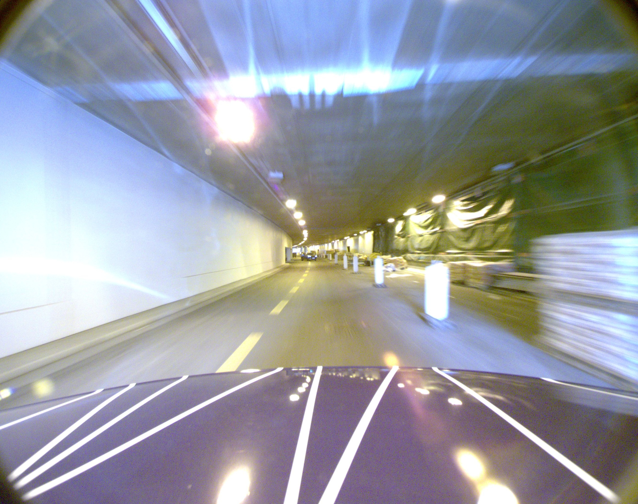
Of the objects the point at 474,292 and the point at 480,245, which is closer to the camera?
the point at 474,292

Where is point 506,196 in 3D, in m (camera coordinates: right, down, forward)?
(7.23, -2.24, 8.67)

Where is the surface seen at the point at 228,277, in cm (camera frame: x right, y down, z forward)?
(-443, 113, 1081)

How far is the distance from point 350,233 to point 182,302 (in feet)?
107

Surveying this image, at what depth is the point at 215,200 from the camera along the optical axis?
31.5ft

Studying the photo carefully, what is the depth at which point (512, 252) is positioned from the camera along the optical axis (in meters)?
8.27

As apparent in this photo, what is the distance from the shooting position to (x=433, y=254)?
14506 mm

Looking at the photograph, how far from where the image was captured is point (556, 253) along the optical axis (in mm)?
2852

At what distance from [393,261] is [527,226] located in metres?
9.26

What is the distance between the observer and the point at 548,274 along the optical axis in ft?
9.85

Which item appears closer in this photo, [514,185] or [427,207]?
[514,185]

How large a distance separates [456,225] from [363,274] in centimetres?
636

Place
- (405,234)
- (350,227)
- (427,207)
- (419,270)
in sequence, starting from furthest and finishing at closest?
(350,227) → (405,234) → (419,270) → (427,207)

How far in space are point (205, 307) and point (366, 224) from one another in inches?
760

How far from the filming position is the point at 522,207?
7.91 meters

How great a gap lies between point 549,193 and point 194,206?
1178cm

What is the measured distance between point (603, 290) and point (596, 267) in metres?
0.25

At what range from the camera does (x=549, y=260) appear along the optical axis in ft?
9.74

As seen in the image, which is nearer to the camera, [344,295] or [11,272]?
[11,272]

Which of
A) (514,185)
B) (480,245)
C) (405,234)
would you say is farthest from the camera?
(405,234)

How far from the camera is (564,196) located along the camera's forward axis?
6.62 metres

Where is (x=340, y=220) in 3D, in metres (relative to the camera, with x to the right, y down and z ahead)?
(1.79, -3.09, 20.26)

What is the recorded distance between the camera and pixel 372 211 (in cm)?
1591
